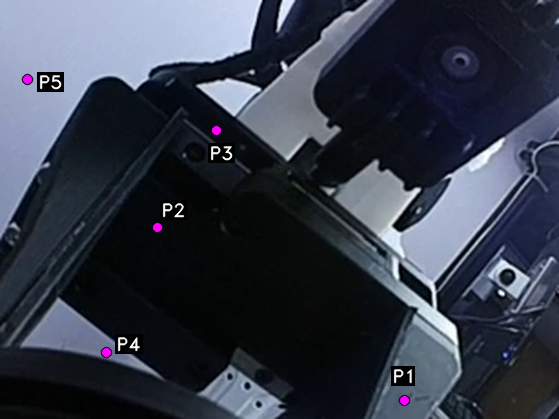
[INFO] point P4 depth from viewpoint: 72.4cm
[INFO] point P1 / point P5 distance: 62.2cm
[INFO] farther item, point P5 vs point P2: point P5
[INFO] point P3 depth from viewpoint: 16.2cm
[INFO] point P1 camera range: 13.4cm
